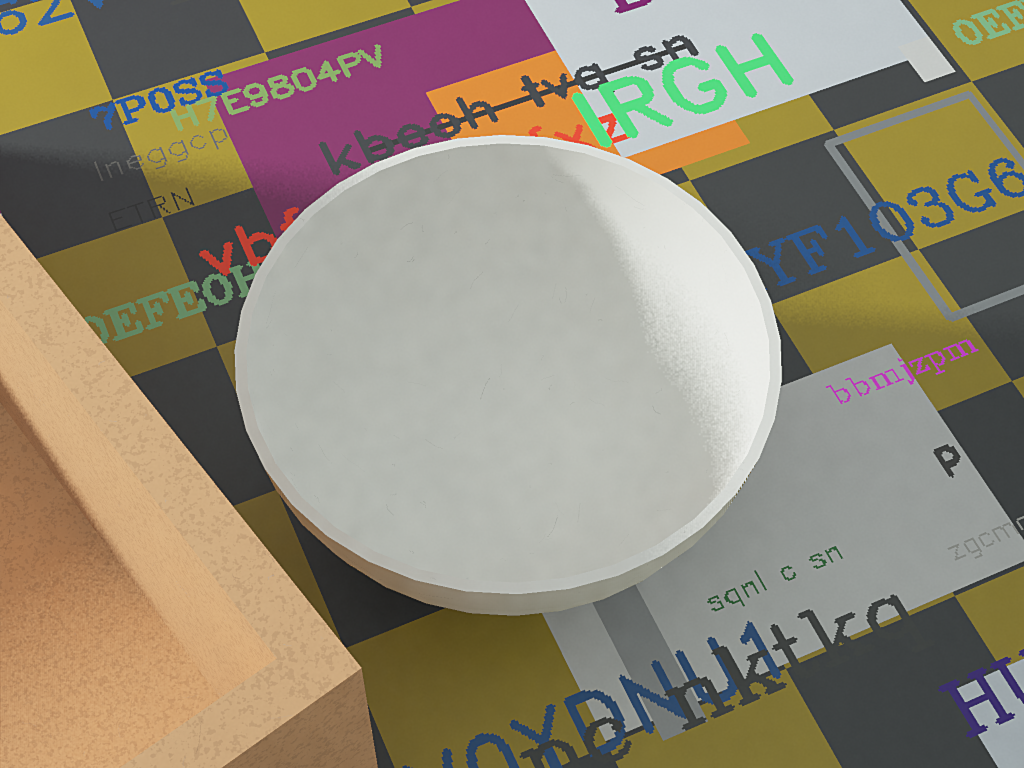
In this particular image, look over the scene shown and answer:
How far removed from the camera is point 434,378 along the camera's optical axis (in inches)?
19.47

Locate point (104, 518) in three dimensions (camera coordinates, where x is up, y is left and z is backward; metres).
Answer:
(-0.035, 0.105, -0.434)

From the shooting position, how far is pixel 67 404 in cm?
37.2

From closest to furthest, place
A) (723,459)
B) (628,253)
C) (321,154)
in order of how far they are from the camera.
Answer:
(723,459), (628,253), (321,154)

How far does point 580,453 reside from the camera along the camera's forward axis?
1.584 ft

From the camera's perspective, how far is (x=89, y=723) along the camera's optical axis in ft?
1.442

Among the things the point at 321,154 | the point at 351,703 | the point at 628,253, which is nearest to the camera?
the point at 351,703

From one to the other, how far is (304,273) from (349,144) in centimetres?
9.6

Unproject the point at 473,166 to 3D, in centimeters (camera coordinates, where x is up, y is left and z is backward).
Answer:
(6.1, 1.1, -47.7)

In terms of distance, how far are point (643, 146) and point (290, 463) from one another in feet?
0.574

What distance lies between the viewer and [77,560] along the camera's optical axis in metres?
0.464

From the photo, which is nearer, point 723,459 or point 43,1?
point 723,459

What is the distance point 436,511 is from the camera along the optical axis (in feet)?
1.550

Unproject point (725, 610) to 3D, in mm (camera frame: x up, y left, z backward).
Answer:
(-62, -58, -462)

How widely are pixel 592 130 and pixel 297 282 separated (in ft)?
0.443

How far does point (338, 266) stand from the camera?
0.475 meters

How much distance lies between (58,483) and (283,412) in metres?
0.073

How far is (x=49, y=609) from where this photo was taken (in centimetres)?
45.6

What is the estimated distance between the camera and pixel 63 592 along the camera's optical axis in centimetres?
45.9

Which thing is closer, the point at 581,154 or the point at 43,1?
the point at 581,154

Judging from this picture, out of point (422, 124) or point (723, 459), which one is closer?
point (723, 459)

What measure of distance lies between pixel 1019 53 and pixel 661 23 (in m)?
0.122

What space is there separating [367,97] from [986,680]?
0.883 ft
